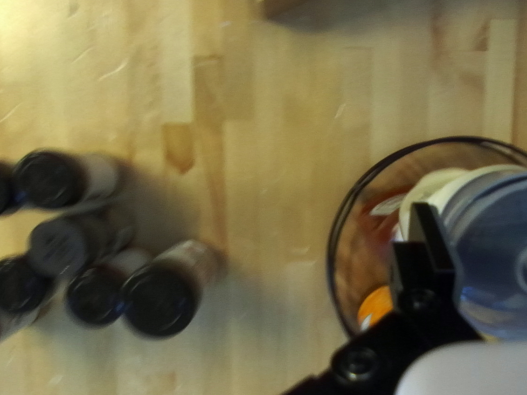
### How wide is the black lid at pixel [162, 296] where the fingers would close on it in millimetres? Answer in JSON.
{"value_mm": 54}

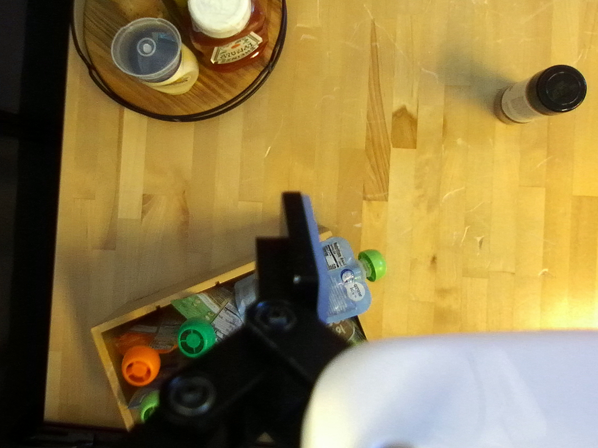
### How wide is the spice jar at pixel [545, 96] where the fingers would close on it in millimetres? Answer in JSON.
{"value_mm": 40}

